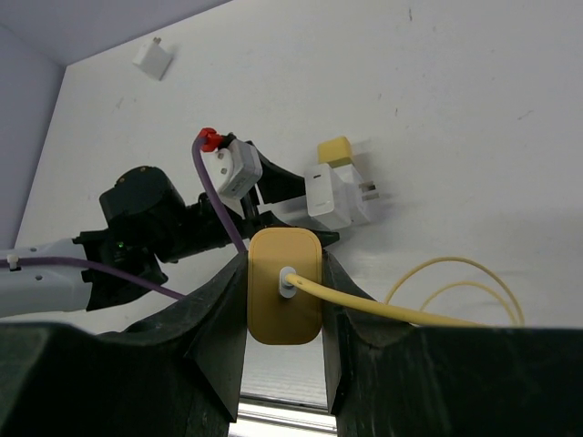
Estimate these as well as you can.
A box must be placed so both the white adapter located at x=152, y=59 and the yellow cube located at x=334, y=152 are to its right in the image. Which one should it sit just beside, the yellow cube located at x=334, y=152 or the white adapter located at x=152, y=59?

the white adapter

To slide the white adapter located at x=152, y=59 away from the yellow cube located at x=334, y=152, which way should I push it, left or right, from the camera's view?

left

Would the white adapter located at x=152, y=59 need a longer hook than the yellow cube located at x=334, y=152 to pull it in to the camera?

yes

